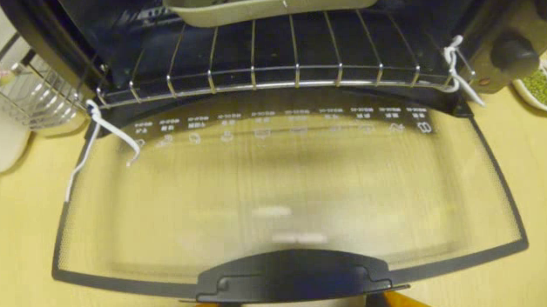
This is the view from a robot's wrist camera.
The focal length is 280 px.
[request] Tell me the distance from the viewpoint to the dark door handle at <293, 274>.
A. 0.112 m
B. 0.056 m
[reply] A
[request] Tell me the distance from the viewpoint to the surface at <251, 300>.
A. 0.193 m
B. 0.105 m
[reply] B
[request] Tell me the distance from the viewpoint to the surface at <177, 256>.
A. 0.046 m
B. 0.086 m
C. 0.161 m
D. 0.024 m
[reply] C
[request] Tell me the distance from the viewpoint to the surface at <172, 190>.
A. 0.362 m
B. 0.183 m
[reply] B
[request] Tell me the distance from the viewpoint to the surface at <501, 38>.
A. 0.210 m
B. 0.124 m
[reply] B
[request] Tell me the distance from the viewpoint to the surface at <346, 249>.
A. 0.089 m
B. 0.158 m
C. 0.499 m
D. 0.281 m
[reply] B
